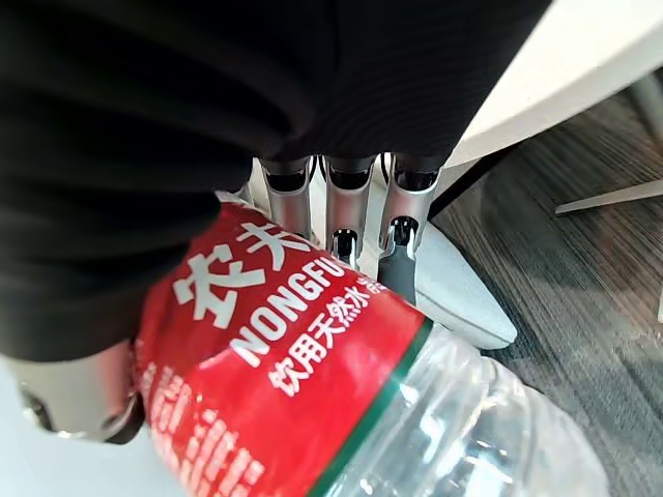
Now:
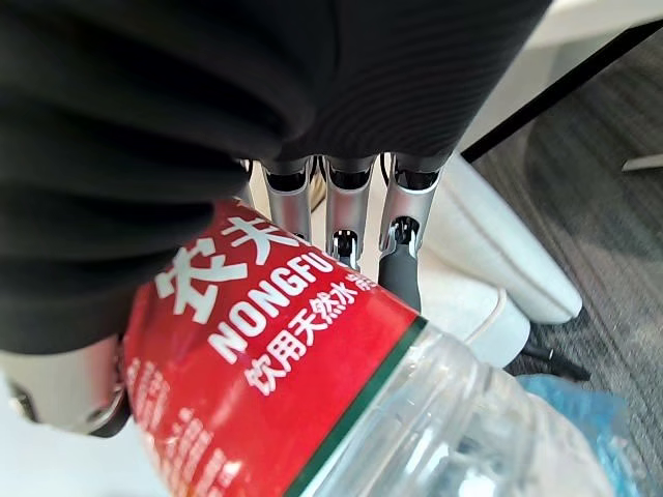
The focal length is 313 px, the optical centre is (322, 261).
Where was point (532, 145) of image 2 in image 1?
[487, 194]
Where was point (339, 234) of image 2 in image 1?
on the gripper
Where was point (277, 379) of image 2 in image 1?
moved
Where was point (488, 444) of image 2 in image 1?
moved
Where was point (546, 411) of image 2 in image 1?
on the gripper
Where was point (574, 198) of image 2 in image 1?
[520, 239]
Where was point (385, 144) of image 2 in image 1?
on the gripper
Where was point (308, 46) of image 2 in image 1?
on the gripper
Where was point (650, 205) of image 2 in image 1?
[579, 242]
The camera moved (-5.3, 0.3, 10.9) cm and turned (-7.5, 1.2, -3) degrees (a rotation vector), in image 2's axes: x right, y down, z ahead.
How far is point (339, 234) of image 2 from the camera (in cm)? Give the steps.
In image 1: it moves with the camera, so can't triangulate
Depth by eye ≈ 14.3 cm
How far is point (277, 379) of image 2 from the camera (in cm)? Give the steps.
In image 1: it moved, so can't triangulate
Depth by eye ≈ 6.5 cm
